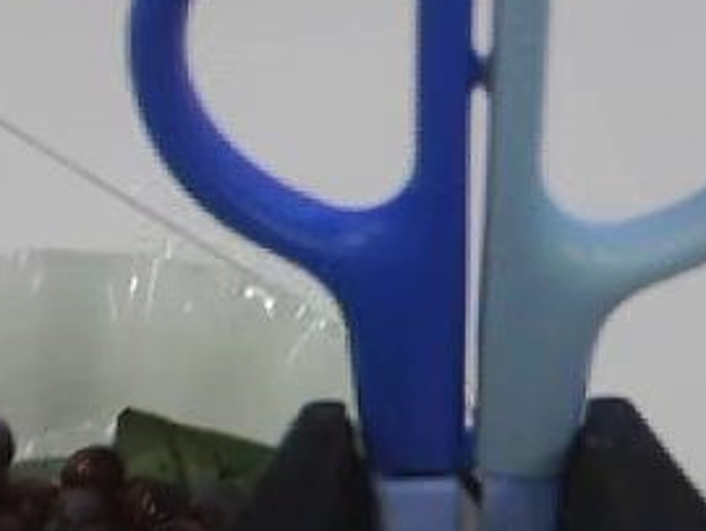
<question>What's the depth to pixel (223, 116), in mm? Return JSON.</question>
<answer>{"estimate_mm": 668}</answer>
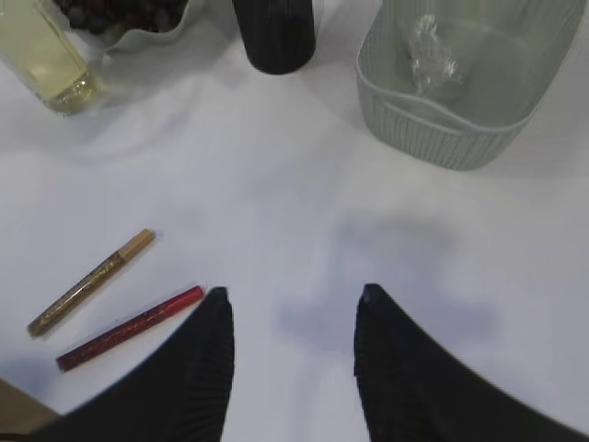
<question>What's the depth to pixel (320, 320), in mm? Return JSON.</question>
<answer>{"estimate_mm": 382}</answer>
